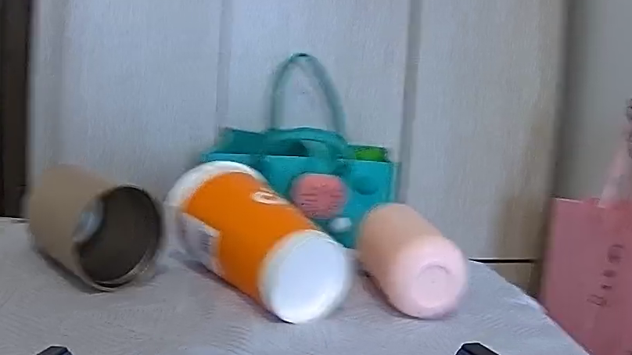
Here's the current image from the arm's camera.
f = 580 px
How wide does the orange cup seen at (226, 215) measure? Measure in mm. Use a full sentence. To fit around the orange cup seen at (226, 215), the fingers should spread 65 mm.
How wide does the pink cup seen at (409, 258) measure? Measure in mm. Use a full sentence. To fit around the pink cup seen at (409, 258), the fingers should spread 54 mm.
What's nearer the camera in this picture, the pink paper bag seen at (613, 286) or the pink cup seen at (409, 258)? Use a full sentence. Of the pink paper bag seen at (613, 286) and the pink cup seen at (409, 258), the camera is closer to the pink cup.
Okay, the orange cup seen at (226, 215) versus the teal felt bag seen at (335, 180): which one's closer to the camera? Use a full sentence. Between the orange cup seen at (226, 215) and the teal felt bag seen at (335, 180), the one more in the foreground is the orange cup.
Determine the distance from the teal felt bag seen at (335, 180) to the pink paper bag seen at (613, 286). Measure in mm. Use a full sentence. The 3D distance between the teal felt bag seen at (335, 180) and the pink paper bag seen at (613, 286) comes to 471 mm.
